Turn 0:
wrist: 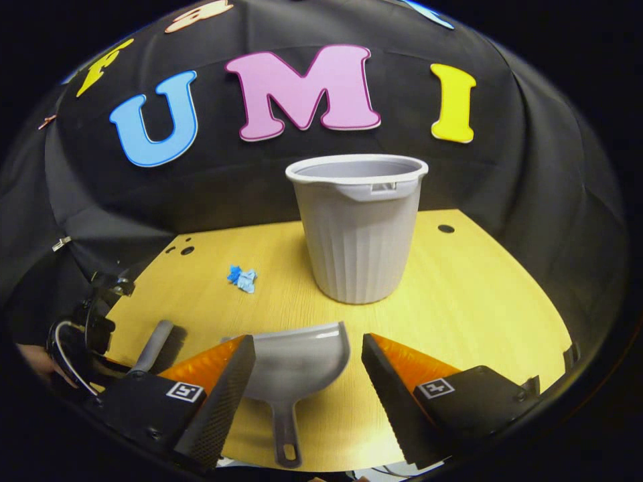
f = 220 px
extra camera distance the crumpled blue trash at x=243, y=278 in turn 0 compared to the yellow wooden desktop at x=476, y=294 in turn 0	10.8 cm
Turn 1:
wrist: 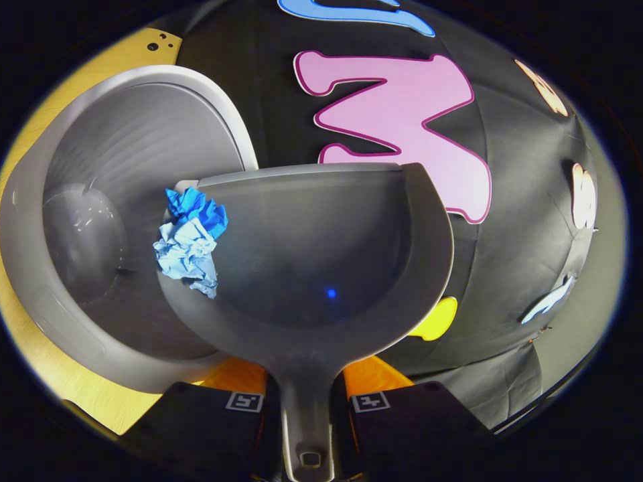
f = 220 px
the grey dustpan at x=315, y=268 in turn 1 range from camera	14.8 cm
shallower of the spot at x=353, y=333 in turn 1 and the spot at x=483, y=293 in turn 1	the spot at x=353, y=333 in turn 1
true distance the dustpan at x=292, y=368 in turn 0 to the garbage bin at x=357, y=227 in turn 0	23.7 cm
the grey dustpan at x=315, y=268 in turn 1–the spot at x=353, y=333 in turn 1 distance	5.6 cm
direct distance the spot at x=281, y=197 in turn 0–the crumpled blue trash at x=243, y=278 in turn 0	28.2 cm
